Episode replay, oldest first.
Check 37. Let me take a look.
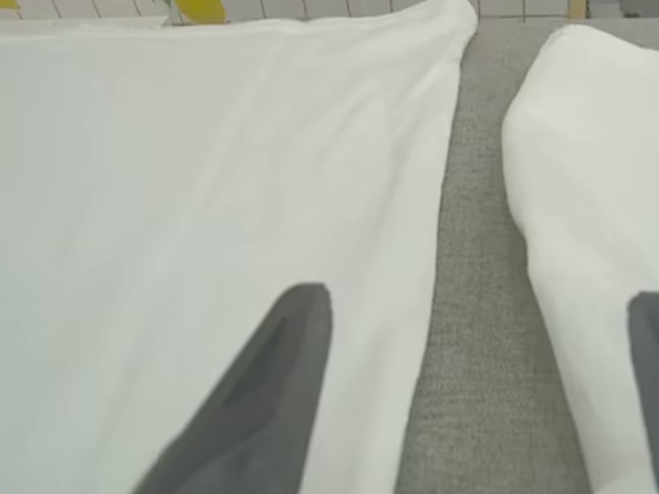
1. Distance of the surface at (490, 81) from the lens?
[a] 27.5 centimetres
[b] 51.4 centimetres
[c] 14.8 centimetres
a
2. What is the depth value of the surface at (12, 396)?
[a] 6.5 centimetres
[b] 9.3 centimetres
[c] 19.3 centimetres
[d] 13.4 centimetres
c
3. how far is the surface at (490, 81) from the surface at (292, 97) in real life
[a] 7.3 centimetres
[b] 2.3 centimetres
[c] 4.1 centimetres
a
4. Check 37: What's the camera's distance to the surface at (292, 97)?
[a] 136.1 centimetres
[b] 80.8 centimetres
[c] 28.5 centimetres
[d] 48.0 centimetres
c
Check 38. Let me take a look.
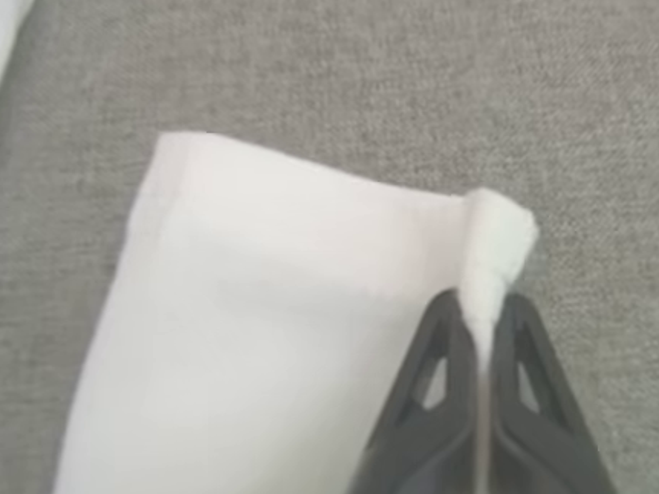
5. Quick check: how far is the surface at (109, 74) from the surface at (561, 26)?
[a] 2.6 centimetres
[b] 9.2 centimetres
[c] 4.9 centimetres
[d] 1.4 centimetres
b
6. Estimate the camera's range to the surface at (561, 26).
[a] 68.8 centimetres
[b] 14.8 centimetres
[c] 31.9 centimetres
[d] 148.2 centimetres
b
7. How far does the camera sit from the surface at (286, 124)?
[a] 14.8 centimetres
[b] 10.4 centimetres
a
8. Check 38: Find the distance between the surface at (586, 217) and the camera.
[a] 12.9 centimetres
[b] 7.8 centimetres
a
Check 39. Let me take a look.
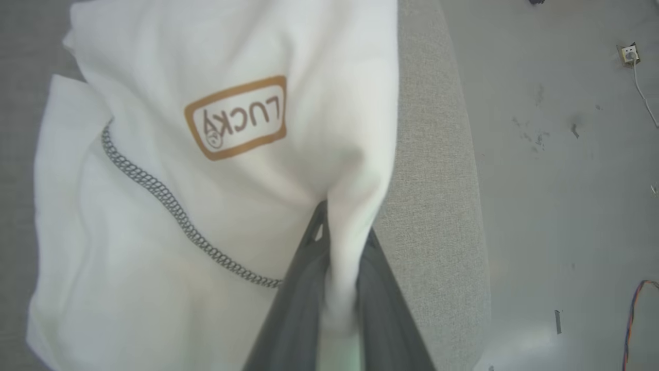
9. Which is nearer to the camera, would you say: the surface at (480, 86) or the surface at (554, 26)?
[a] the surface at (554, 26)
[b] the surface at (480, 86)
b
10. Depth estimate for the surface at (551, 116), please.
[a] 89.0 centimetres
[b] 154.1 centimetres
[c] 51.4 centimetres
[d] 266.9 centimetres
a
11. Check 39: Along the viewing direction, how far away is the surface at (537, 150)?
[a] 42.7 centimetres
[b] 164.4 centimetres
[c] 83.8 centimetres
c
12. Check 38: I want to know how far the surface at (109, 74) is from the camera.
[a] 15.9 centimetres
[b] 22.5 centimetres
a
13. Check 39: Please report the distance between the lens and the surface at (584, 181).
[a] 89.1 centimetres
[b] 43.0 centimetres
a
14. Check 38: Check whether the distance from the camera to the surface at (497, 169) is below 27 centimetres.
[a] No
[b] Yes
b
